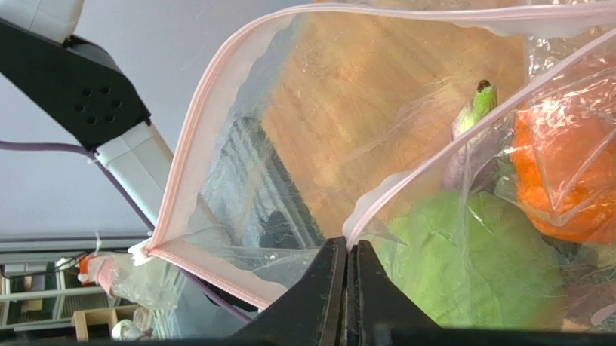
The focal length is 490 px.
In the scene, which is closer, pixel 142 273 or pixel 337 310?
pixel 337 310

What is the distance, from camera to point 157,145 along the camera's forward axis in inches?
17.75

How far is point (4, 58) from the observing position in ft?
1.18

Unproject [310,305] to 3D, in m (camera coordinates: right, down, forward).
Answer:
(0.001, 0.025, 0.091)

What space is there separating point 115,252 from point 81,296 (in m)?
3.83

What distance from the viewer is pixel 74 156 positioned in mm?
775

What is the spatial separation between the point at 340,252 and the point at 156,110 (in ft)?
2.27

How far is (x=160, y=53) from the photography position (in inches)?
27.98

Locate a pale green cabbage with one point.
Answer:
(464, 261)

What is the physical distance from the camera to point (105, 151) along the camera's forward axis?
428 millimetres

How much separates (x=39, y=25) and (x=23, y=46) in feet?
0.07

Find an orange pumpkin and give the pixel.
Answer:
(584, 170)

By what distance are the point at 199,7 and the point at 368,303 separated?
665 millimetres

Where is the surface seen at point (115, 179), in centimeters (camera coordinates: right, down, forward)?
(-17.0, 0.6, 44.8)

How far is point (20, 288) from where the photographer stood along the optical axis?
4.08m

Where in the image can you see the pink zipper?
[209, 113]

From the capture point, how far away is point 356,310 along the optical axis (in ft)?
0.29

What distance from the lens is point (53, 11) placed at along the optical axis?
1.228ft

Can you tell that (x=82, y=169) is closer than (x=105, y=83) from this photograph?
No

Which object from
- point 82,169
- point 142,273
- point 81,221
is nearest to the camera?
point 82,169
